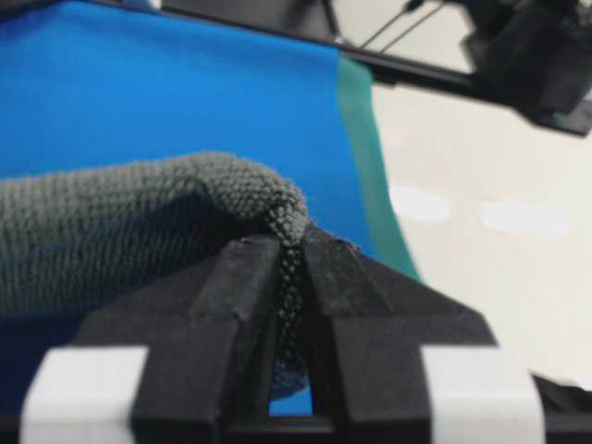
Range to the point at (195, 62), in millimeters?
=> 430 millimeters
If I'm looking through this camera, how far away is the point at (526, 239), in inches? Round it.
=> 18 inches
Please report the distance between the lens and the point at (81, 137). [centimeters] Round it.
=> 35 centimeters
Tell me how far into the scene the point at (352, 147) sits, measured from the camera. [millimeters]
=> 434 millimeters
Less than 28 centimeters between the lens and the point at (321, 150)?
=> no
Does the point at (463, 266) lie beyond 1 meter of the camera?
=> no
